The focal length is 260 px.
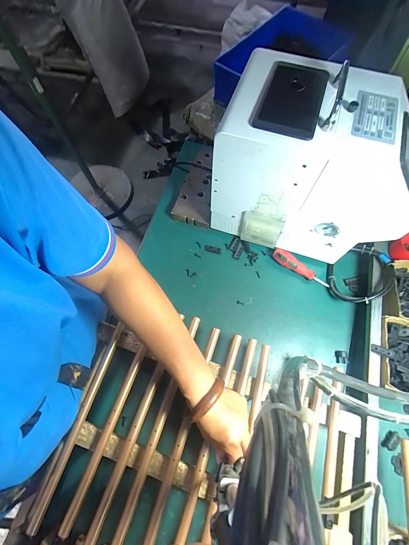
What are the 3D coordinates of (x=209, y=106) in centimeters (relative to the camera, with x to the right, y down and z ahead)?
(2.3, -76.0, 116.9)

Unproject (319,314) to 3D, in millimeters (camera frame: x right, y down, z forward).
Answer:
(253, 93, 563)

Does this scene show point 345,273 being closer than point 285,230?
No

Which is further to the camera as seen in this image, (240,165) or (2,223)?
(240,165)

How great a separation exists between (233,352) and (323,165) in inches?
13.58

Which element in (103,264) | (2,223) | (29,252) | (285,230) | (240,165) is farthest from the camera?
(285,230)

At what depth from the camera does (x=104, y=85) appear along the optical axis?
2.212 m

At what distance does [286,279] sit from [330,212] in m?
0.192

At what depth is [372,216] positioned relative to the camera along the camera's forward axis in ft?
1.448

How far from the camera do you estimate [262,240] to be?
0.601m

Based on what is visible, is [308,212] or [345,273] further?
[345,273]

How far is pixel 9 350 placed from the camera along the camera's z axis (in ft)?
0.736

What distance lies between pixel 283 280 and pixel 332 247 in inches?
4.94

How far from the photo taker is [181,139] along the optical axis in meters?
1.878

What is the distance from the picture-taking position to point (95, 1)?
1.771 metres

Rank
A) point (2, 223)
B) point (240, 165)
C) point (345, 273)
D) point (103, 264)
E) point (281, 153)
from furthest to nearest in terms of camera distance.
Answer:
point (345, 273) > point (240, 165) > point (281, 153) > point (103, 264) > point (2, 223)

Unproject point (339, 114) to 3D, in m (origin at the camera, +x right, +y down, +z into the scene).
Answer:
(0.195, -0.227, 0.369)

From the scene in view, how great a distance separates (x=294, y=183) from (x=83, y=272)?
1.123 feet

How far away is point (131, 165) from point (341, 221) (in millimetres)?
1845

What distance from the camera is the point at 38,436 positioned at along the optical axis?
13.12 inches

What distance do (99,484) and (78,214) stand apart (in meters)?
0.469

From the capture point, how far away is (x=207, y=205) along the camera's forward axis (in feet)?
2.196

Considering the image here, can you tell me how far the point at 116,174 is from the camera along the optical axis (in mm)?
1836
